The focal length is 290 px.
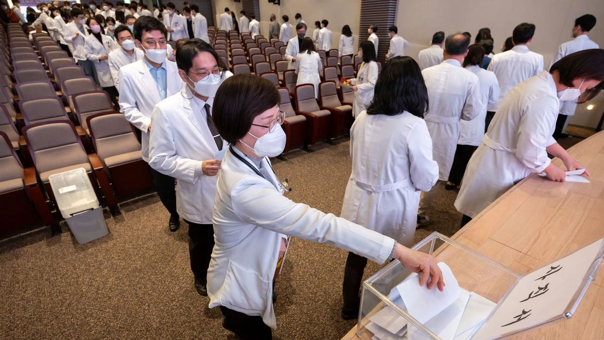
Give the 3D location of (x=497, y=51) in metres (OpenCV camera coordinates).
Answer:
(4.49, -2.74, 6.69)

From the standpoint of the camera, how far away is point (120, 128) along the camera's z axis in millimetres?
3246

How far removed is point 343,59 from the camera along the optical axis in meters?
7.76

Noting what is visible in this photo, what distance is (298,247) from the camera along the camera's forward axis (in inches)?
103

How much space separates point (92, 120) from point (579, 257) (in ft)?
12.6

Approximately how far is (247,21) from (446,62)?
12.4 meters

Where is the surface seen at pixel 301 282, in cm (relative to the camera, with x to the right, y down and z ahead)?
(-1, 88, 227)

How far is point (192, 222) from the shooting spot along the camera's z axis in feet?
6.03

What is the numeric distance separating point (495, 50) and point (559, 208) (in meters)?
6.67

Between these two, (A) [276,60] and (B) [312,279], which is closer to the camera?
(B) [312,279]

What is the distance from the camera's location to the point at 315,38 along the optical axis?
10102 mm

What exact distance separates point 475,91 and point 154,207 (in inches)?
134

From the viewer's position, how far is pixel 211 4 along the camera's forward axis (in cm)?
1886

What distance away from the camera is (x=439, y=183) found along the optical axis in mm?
3318

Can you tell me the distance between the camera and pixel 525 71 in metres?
3.56

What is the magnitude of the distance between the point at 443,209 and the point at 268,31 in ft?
46.1

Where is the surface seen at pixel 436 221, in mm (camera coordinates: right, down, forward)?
(1377, 530, 2971)

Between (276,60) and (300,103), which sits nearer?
(300,103)

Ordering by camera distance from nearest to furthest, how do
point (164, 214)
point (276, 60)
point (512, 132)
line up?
point (512, 132), point (164, 214), point (276, 60)

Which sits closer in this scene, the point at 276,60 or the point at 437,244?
the point at 437,244

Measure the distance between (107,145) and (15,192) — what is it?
0.87 meters

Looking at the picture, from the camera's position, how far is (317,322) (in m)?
1.97

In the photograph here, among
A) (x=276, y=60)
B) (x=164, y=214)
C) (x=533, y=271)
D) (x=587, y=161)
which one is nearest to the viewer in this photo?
(x=533, y=271)
